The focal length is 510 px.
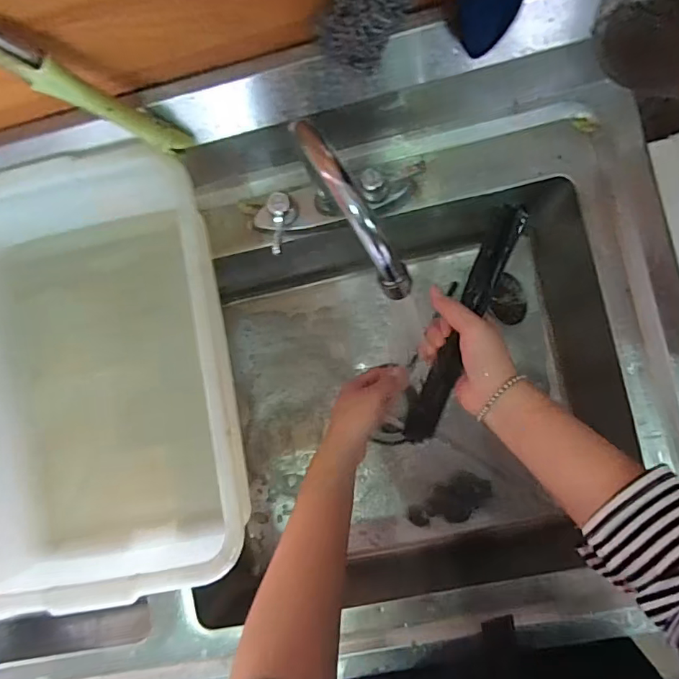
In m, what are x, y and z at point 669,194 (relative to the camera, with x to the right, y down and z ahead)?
(0.331, -0.143, 0.511)

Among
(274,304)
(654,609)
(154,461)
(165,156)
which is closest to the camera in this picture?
(654,609)

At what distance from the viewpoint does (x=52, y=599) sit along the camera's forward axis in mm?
457

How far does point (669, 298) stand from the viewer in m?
0.50

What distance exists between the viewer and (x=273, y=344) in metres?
0.75

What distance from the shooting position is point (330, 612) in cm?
39.6

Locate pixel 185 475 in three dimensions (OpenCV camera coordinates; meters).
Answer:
(-0.178, 0.159, 0.584)

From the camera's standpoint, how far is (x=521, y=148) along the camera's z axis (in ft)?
1.79

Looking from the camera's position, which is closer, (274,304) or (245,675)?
(245,675)

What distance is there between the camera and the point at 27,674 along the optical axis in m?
0.55

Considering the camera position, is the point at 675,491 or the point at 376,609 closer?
the point at 675,491

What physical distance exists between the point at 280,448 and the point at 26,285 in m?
0.37

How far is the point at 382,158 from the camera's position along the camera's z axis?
57.0 cm

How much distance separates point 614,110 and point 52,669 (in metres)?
0.84

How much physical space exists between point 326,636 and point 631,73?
46.0 cm

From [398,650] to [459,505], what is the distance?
0.22 meters

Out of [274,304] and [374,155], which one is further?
[274,304]

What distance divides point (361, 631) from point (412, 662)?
6.1cm

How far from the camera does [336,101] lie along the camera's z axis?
1.583ft

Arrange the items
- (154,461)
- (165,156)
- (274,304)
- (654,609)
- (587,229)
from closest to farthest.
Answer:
(654,609)
(165,156)
(587,229)
(154,461)
(274,304)

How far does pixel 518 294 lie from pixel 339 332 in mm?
258

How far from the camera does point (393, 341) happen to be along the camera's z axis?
73.4 cm

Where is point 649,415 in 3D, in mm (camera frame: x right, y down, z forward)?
(312, 77, 497)
